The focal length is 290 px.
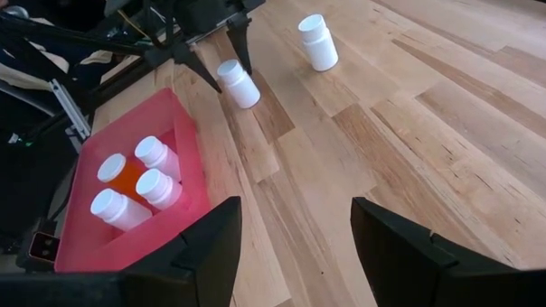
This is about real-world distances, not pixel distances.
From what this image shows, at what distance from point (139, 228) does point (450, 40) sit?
443mm

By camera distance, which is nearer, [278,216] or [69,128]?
[278,216]

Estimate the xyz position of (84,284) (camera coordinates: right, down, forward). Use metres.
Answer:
(-0.023, 0.016, 0.036)

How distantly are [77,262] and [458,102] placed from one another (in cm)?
48.6

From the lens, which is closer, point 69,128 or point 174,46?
point 174,46

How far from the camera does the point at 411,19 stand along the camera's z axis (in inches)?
16.72

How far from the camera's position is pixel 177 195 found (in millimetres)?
363

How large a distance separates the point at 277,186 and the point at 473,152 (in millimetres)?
204

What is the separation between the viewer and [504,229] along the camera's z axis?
231mm

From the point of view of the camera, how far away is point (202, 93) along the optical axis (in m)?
0.561

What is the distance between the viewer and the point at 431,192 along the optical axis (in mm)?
272

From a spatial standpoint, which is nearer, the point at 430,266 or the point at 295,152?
the point at 430,266

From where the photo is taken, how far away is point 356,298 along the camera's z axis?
248mm

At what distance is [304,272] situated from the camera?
0.280 m

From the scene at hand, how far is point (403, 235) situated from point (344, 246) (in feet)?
0.715

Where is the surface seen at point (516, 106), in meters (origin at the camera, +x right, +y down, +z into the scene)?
(0.236, -0.045, 0.284)

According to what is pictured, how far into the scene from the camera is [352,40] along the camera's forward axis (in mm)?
458
